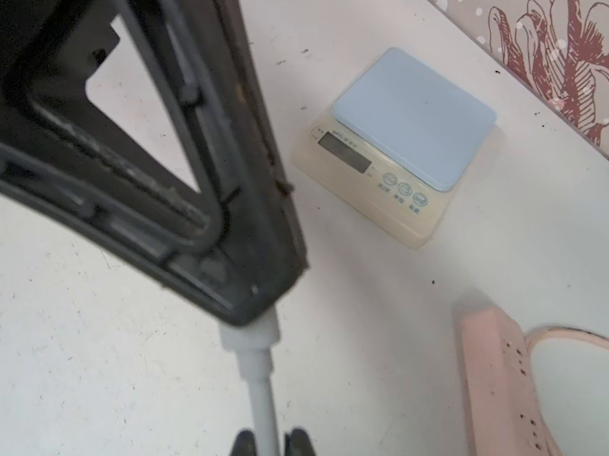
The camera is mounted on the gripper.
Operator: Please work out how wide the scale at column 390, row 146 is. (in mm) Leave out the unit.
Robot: 124
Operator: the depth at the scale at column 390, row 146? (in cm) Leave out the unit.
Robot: 40.2
